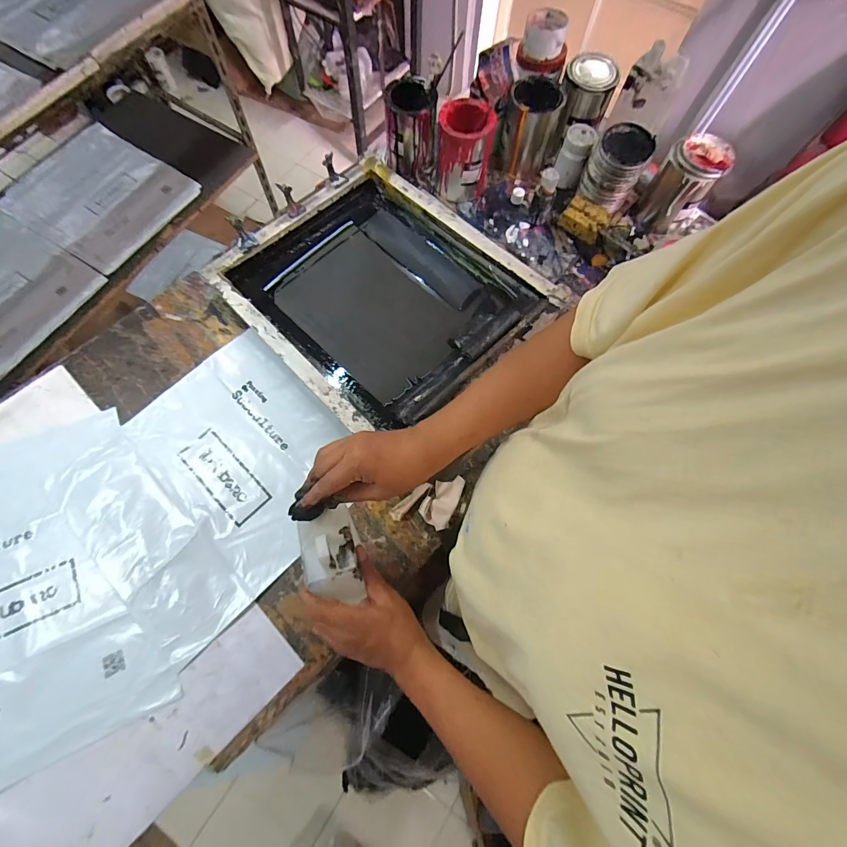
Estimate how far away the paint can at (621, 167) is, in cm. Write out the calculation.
Edges: (639, 125), (591, 203)
True span: about 18.7 cm
Apparent span = sqrt((639 - 591)^2 + (203 - 125)^2) = 92 px
Focal length: about 380 px
Distance = focal length * true span / apparent span = 380 * 18.7 / 92 = 77.2 cm
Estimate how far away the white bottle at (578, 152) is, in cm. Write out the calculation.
Edges: (587, 124), (558, 189)
True span: about 15.4 cm
Apparent span = sqrt((587 - 558)^2 + (189 - 124)^2) = 71 px
Distance = focal length * true span / apparent span = 380 * 15.4 / 71 = 82.4 cm
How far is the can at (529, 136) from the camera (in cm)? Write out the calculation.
Edges: (545, 77), (509, 179)
True span: about 23.4 cm
Apparent span = sqrt((545 - 509)^2 + (179 - 77)^2) = 108 px
Distance = focal length * true span / apparent span = 380 * 23.4 / 108 = 82.3 cm
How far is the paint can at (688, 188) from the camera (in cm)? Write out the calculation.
Edges: (725, 141), (636, 232)
True span: about 26.3 cm
Apparent span = sqrt((725 - 636)^2 + (232 - 141)^2) = 127 px
Distance = focal length * true span / apparent span = 380 * 26.3 / 127 = 78.7 cm
